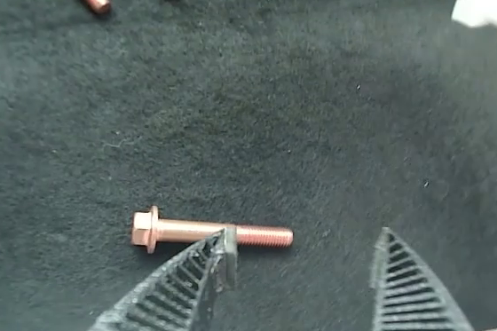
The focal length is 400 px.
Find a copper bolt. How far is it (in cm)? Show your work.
Location: (150, 231)
Edges: (132, 229), (288, 229)
Size in the image = 288 - 132 = 156 px
Actual size: about 7.4 cm
Depth = focal length * actual size / size in the image = 400 * 7.4 / 156 = 19.0 cm
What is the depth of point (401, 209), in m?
0.229
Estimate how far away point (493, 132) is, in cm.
26.2
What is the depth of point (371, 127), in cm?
23.1
